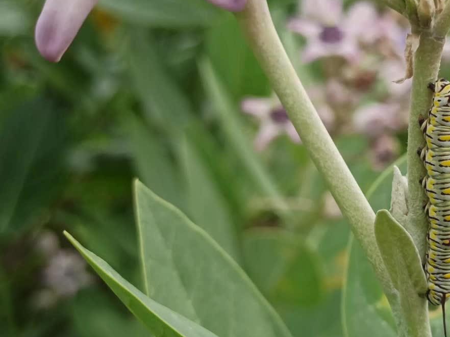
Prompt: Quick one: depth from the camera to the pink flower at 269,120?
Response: 0.360 m.

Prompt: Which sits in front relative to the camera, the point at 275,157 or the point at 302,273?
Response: The point at 302,273.

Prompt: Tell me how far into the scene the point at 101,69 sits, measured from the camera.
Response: 0.400 m.

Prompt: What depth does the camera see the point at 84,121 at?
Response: 0.408 m.

